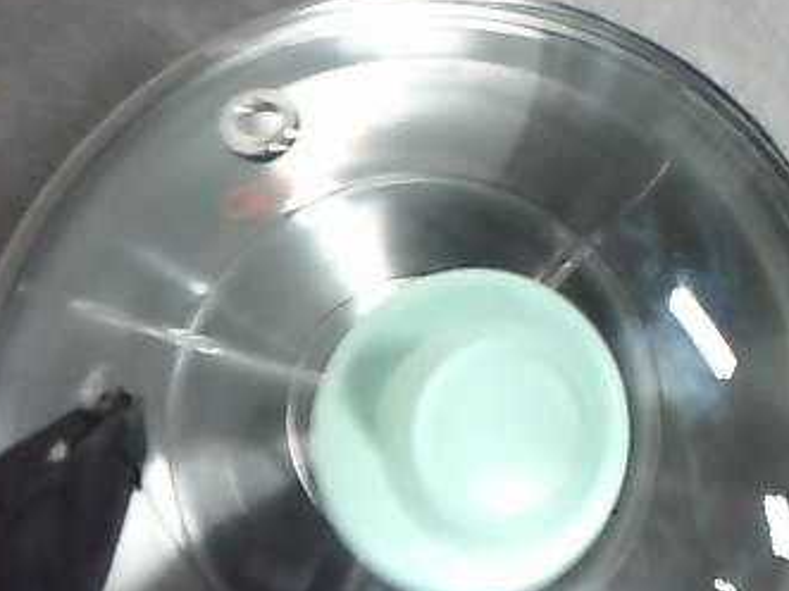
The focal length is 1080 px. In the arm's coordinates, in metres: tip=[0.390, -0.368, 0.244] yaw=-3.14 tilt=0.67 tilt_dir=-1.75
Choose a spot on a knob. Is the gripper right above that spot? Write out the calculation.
Knob: pixel (468, 430)
Where the gripper would land: (507, 430)
Offset right in the image ≈ -0.005 m
Offset up in the image ≈ 0.000 m
Image right, in the arm's axes = (cos(yaw), sin(yaw)) = (cos(-3.14), sin(-3.14)) = (-1.000, -0.002)
Image up, in the arm's axes = (-sin(yaw), cos(yaw)) = (0.002, -1.000)
Move = offset right × image right + offset up × image up = -0.005 × (-1.000, -0.002) + 0.000 × (0.002, -1.000) = (0.005, 0.000) m
New position = tip + move = (0.390, -0.368) + (0.005, 0.000) = (0.395, -0.368) m
Length of the move = √(0.005² + 0.000²) = 0.005 m
Lined up (within 0.02 m)? 0.005 < 0.02, so yes
